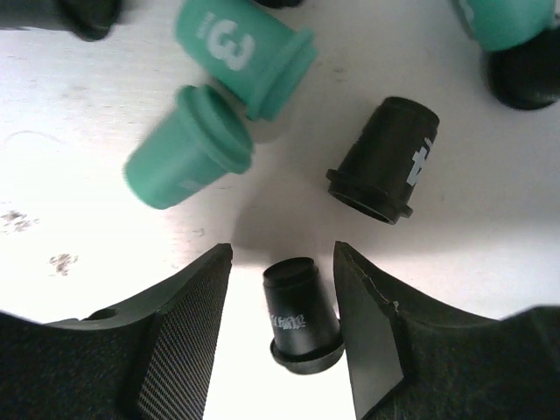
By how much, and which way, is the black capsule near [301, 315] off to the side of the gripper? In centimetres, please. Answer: 1.3 cm right
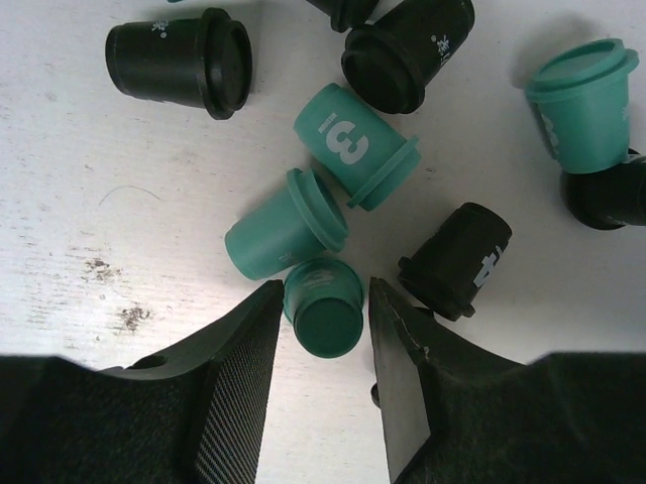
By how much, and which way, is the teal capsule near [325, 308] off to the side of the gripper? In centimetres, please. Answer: 0.6 cm right
